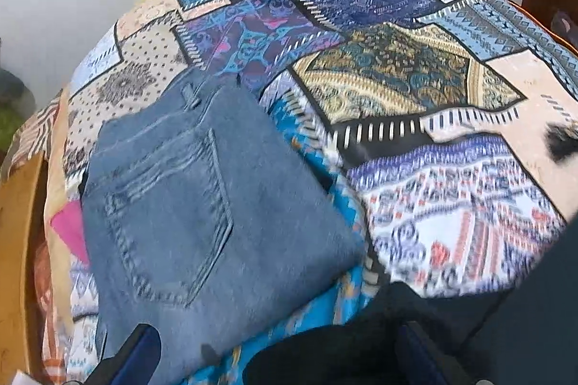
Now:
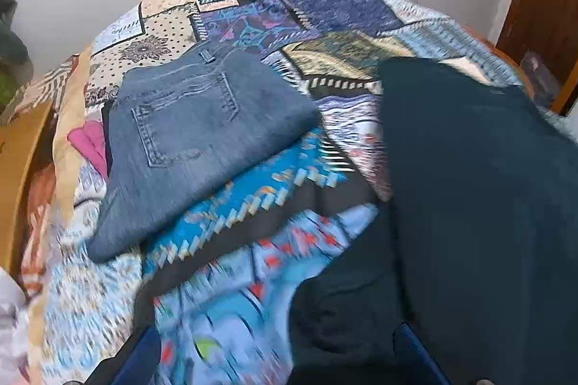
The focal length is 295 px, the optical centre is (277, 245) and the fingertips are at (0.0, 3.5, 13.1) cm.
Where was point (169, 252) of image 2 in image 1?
out of view
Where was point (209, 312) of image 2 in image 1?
out of view
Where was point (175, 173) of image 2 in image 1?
[165, 322]
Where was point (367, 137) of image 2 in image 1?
[436, 253]
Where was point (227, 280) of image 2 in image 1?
out of view
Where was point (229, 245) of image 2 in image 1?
out of view
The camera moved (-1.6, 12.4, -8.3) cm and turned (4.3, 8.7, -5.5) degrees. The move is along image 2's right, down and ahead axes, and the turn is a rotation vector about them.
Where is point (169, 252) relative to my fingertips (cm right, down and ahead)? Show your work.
In image 1: out of view, so can't triangulate
Estimated depth ≈ 23.2 cm
Right of the camera ≈ -8.8 cm
Down from the camera ≈ 0.6 cm
From the fingertips = (right, down, depth) − fingertips = (-8.8, 0.6, 23.2) − (0.0, 3.5, 13.1) = (-8.8, -2.9, 10.1) cm
Is that point where the fingertips would close? no
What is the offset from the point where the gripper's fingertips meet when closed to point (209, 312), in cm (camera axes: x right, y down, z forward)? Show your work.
In image 1: out of view, so can't triangulate
Estimated depth ≈ 17.4 cm
Right of the camera ≈ -4.1 cm
Down from the camera ≈ 4.1 cm
From the fingertips = (right, down, depth) − fingertips = (-4.1, 4.1, 17.4) − (0.0, 3.5, 13.1) = (-4.1, 0.6, 4.3) cm
Is that point where the fingertips would close? no
